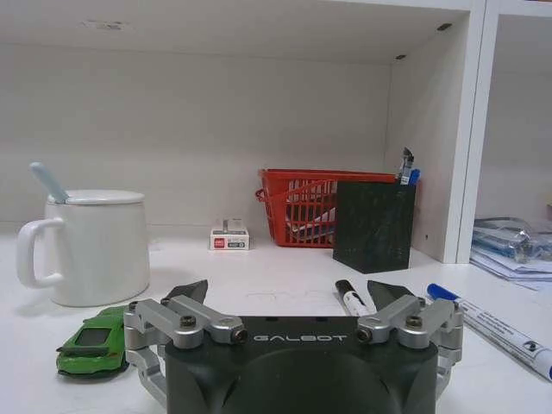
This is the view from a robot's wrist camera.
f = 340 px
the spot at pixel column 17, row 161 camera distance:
62 cm
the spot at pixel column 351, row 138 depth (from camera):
66 cm
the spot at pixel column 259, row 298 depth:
33 cm
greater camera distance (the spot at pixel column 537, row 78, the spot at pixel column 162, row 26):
the spot at pixel column 537, row 78
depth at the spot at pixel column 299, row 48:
57 cm
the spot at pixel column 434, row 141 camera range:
49 cm
